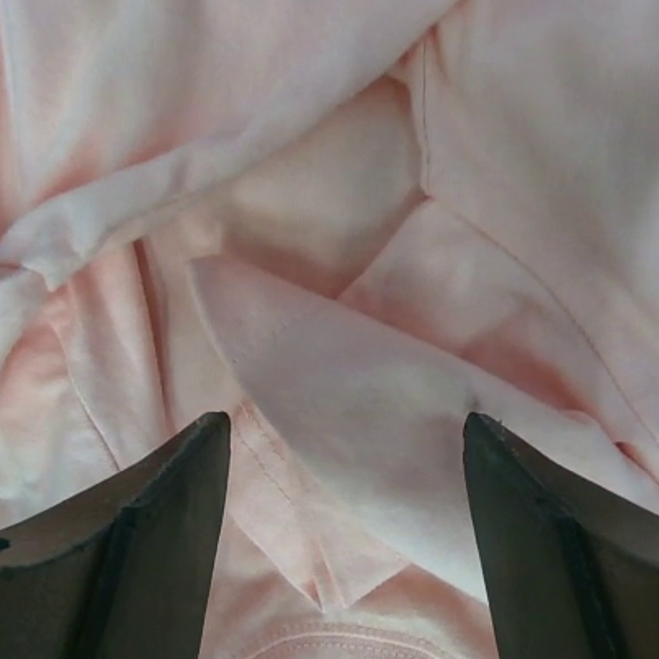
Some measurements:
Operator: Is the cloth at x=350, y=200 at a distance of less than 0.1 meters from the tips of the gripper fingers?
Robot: Yes
